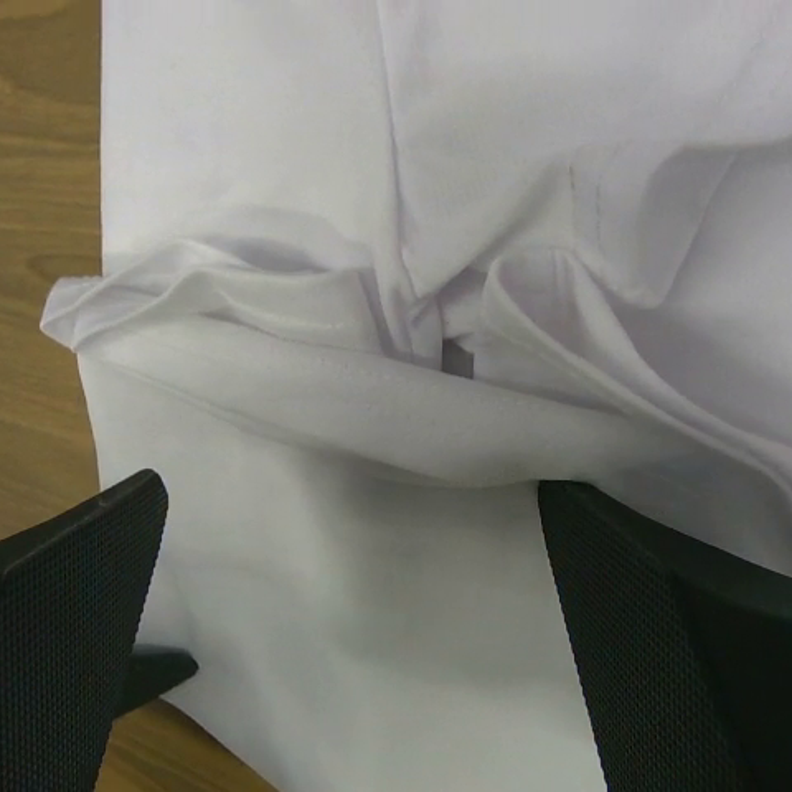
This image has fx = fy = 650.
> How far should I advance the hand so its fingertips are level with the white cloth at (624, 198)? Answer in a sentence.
For the fingertips to be even with the white cloth, the arm must advance 31 mm.
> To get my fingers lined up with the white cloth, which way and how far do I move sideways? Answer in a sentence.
The lateral offset of the white cloth from the gripper fingertips is 56 mm to the right.
